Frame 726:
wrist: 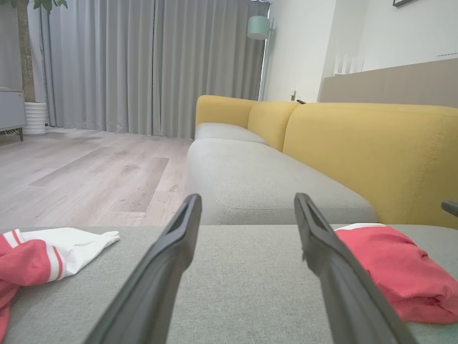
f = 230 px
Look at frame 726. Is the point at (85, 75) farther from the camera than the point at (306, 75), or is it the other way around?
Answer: point at (85, 75)
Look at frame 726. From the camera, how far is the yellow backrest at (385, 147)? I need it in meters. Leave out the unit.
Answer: 0.78
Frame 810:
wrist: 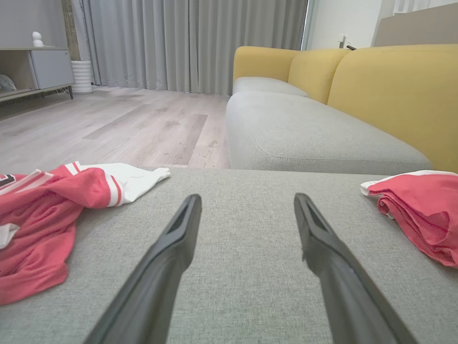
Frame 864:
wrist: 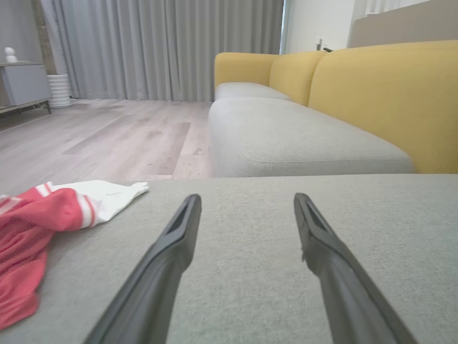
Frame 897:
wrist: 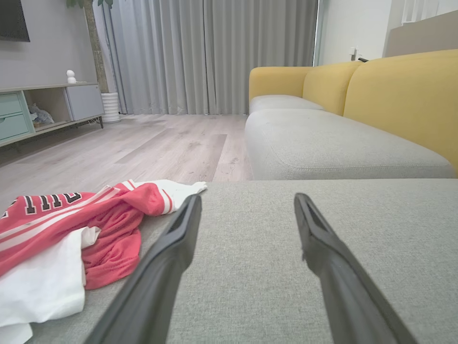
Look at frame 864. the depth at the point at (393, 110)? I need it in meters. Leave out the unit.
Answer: 0.81
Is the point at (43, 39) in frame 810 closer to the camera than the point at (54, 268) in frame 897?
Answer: No
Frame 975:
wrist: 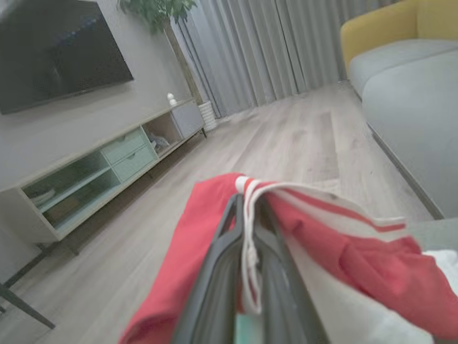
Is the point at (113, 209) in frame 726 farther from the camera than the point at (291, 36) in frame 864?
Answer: No
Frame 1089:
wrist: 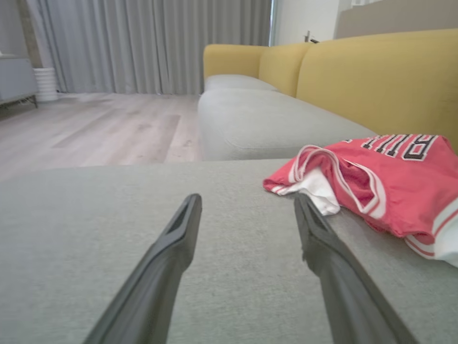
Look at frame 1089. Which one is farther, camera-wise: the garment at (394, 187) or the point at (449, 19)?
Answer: point at (449, 19)
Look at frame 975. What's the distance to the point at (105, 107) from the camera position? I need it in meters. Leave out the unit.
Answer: 2.17
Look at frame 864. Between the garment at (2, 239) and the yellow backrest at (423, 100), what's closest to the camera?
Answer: garment
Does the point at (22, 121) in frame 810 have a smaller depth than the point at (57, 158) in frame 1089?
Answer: No
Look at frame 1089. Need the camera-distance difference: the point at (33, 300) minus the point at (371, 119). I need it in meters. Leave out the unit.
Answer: -0.69
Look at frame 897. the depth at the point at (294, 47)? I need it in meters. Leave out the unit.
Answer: 3.39
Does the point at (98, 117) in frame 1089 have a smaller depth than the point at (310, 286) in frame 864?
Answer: No
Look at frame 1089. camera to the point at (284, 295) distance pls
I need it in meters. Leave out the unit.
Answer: 0.18
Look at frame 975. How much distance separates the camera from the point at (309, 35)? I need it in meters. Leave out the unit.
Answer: 3.03
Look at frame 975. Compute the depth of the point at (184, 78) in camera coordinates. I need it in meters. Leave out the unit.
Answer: 3.32
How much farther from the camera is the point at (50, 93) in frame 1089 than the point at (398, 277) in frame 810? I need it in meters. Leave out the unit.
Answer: 2.55
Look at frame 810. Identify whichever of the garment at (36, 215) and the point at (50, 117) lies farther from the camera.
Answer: point at (50, 117)
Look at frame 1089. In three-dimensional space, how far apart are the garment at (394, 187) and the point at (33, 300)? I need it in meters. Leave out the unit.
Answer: 0.35
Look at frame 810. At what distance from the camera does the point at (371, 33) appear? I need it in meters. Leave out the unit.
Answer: 1.63
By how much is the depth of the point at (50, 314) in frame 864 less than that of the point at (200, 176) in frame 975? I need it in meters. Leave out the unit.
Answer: 1.65
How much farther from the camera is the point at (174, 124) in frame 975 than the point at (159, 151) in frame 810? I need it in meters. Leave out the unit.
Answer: 1.01
